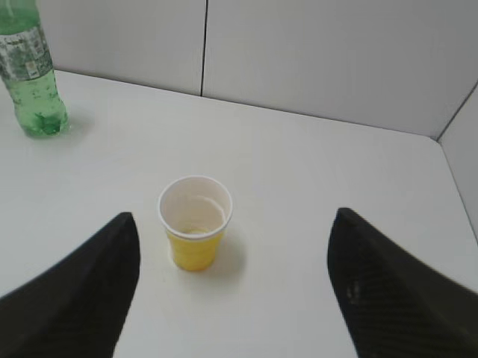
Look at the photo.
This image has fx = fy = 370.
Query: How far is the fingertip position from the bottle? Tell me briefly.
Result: roughly 0.392 metres
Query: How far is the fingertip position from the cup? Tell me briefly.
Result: roughly 0.260 metres
